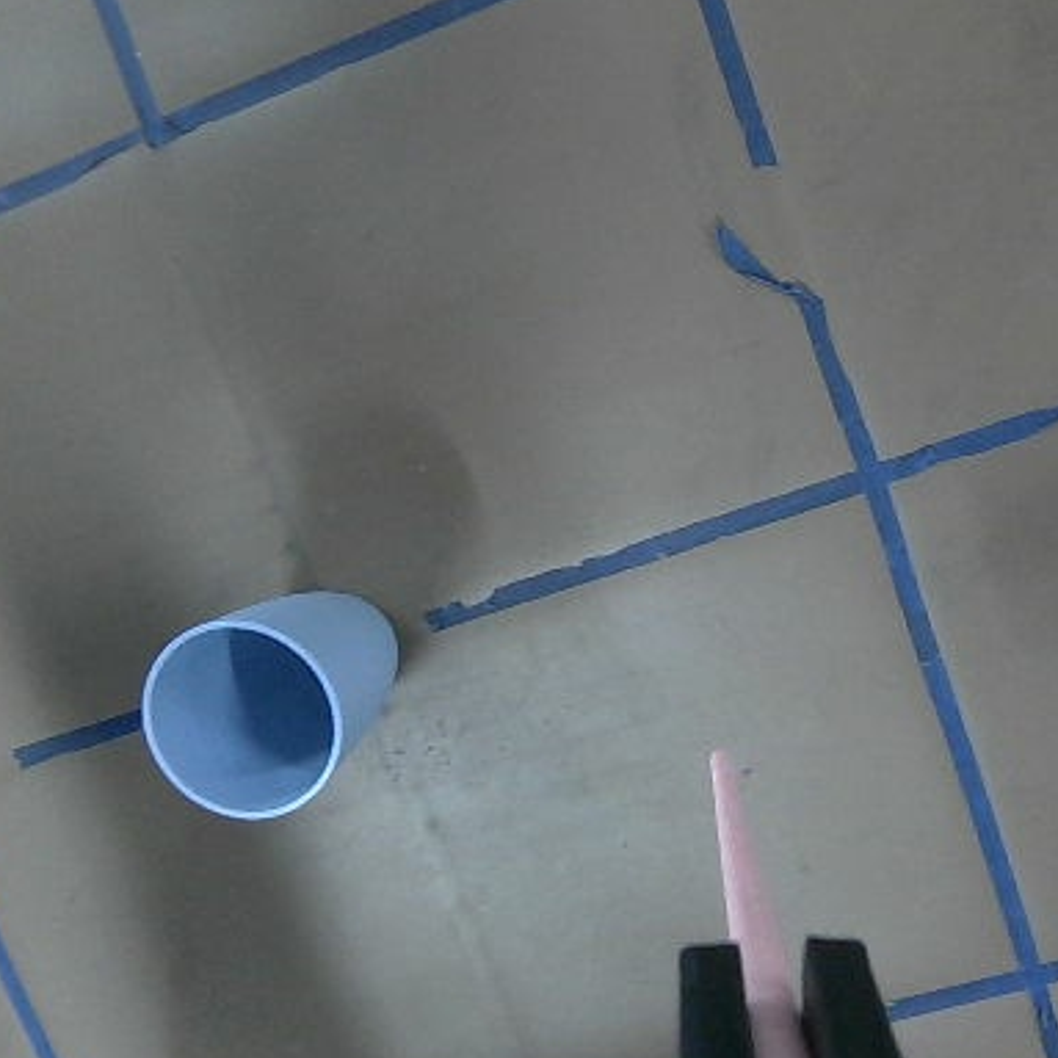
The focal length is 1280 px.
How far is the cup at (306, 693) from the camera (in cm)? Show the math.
Physical size ≈ 10.6 cm
Opposite edges: (152, 755), (396, 658)
Size in the image = sqrt((396 - 152)^2 + (755 - 658)^2) = 263 px
Distance from the camera = focal length * physical size / size in the image = 1280 * 10.6 / 263 = 51.6 cm
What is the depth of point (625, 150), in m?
0.528
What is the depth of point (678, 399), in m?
0.547
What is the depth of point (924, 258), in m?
0.522
